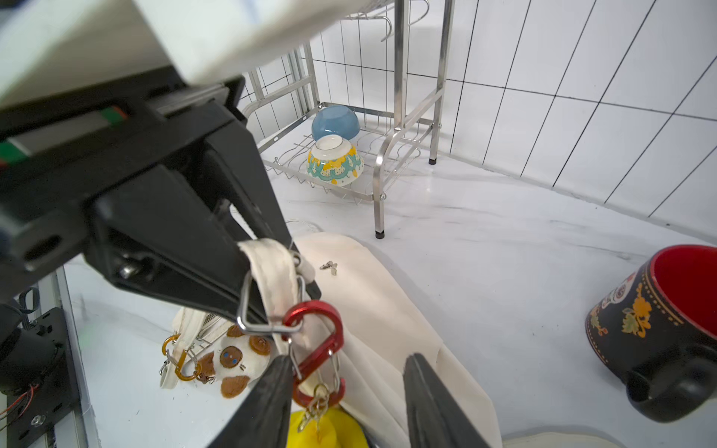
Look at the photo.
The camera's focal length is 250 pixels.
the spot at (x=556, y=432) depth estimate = 251 mm
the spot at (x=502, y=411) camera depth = 267 mm
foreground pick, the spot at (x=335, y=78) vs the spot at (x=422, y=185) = the spot at (x=422, y=185)
